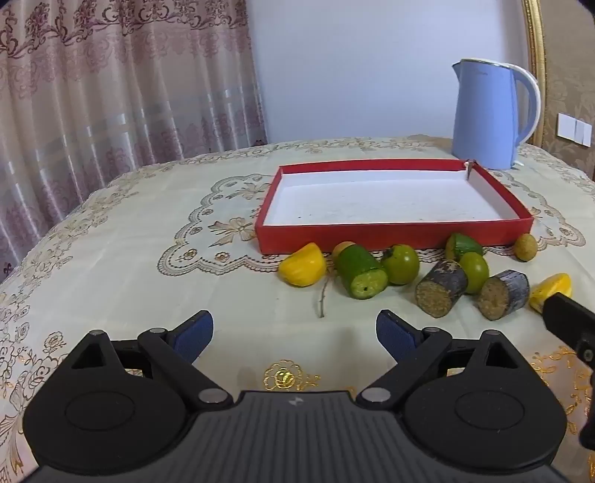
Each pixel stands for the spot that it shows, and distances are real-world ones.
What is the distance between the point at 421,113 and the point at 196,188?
1.003m

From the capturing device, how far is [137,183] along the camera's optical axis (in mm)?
568

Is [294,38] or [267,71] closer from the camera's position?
[294,38]

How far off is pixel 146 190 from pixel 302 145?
1.221 feet

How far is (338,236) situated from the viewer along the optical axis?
26.3 centimetres

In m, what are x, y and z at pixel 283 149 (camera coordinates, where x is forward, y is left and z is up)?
(0.606, 0.028, 0.221)

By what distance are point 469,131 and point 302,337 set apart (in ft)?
1.732

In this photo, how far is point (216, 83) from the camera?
3.496ft

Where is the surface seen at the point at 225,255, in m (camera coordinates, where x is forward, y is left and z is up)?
(0.293, 0.075, -0.009)

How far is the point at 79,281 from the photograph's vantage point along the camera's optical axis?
277mm

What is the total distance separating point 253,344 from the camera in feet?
0.629

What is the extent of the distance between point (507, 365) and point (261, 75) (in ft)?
4.759

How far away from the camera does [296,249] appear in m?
0.278

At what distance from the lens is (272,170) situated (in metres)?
0.503

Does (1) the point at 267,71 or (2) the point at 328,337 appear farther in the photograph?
(1) the point at 267,71

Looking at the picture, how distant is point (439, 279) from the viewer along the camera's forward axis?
0.598 ft

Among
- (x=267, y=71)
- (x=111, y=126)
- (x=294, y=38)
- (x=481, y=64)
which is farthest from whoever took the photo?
(x=267, y=71)

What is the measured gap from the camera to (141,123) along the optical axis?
827 millimetres

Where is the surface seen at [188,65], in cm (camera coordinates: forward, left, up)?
(87.5, 42.4, 72.3)

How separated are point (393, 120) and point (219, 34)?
88.2 centimetres

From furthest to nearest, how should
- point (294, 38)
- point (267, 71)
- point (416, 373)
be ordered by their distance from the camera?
point (267, 71) > point (294, 38) > point (416, 373)

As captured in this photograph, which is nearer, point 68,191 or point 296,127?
point 68,191

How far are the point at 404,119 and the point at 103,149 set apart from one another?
3.894 ft
